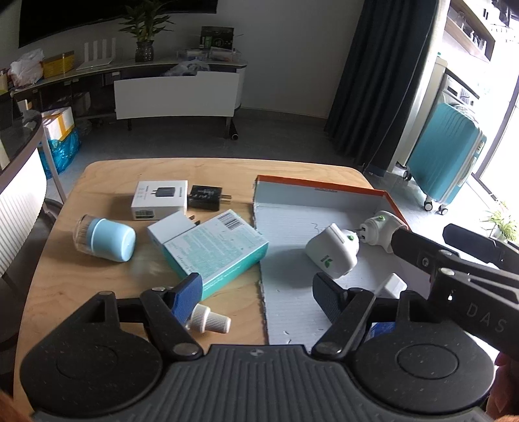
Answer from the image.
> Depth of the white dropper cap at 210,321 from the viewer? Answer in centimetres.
Roughly 19.2 centimetres from the viewpoint.
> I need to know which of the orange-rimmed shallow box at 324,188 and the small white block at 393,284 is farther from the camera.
The orange-rimmed shallow box sits farther back.
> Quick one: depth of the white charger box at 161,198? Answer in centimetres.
28.6 centimetres.
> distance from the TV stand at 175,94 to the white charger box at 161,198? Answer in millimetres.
Somewhere around 854 millimetres.
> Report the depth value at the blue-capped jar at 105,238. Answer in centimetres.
21.0 centimetres or so.
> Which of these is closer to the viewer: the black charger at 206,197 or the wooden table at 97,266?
The closer one is the wooden table.
